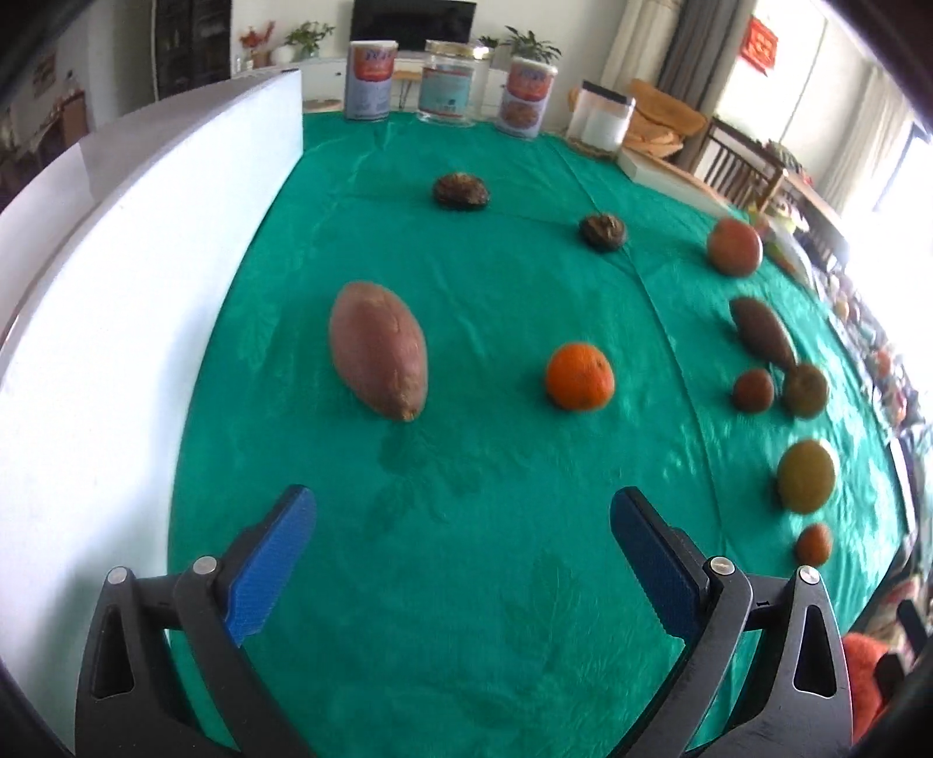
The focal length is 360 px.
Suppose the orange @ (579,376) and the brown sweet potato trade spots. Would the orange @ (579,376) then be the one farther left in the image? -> Yes.
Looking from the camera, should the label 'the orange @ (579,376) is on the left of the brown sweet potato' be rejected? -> Yes.
